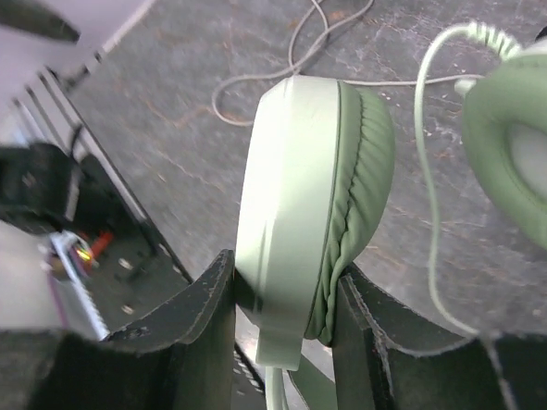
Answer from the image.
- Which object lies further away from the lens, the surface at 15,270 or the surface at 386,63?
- The surface at 15,270.
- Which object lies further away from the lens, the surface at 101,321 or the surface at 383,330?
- The surface at 101,321.
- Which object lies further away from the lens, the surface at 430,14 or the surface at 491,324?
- The surface at 430,14.
